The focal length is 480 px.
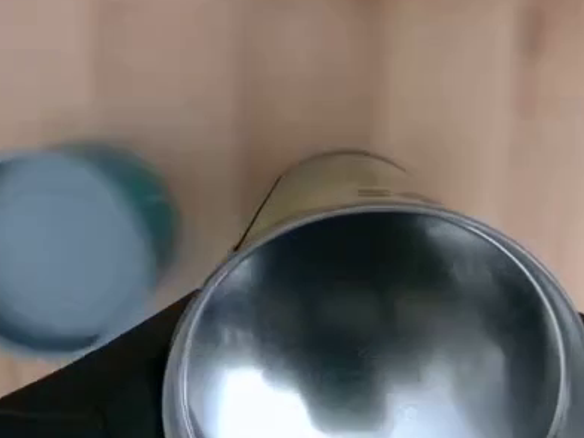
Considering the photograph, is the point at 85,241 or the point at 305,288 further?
the point at 85,241

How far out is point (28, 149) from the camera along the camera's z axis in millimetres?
165

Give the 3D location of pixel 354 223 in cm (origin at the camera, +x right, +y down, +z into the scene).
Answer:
(1.0, 0.1, 7.4)

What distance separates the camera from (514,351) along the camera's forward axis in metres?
0.07

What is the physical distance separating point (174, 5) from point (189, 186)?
0.06 metres

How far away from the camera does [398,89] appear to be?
0.16m

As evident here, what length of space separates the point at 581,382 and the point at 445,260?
0.03 meters

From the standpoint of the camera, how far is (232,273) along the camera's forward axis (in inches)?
3.01

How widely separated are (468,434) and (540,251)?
0.367ft

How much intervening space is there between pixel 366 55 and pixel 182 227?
3.34 inches

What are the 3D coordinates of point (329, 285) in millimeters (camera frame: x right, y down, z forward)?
(6, 11, 76)

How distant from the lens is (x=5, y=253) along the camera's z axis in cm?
14.8

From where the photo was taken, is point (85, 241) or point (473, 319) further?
point (85, 241)

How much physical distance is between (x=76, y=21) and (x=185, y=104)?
41 mm

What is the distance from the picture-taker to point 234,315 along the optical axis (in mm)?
77

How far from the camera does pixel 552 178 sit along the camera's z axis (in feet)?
0.53

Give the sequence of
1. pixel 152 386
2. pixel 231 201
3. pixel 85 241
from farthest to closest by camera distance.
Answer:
1. pixel 231 201
2. pixel 85 241
3. pixel 152 386

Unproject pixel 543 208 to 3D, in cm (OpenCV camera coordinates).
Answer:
(8.8, -0.4, 16.4)

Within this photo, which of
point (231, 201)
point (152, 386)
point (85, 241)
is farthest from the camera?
point (231, 201)

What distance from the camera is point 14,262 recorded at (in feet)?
0.49

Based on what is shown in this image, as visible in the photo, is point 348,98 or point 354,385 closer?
point 354,385

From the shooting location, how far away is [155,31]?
15.5 cm
